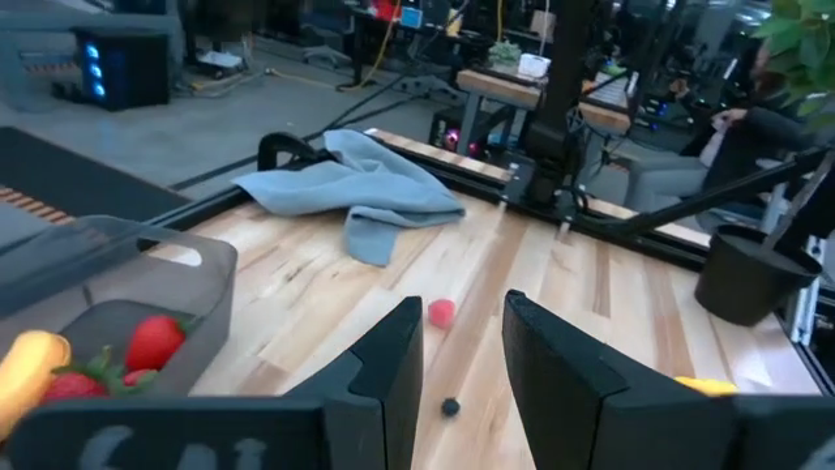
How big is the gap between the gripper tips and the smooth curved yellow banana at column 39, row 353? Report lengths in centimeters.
About 32.8 centimetres.
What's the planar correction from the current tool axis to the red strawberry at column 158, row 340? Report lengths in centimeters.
Slide 20.5 centimetres left and 12.0 centimetres down.
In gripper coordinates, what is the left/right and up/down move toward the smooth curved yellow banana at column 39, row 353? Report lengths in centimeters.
The gripper should go 27.1 centimetres left and 11.5 centimetres down.
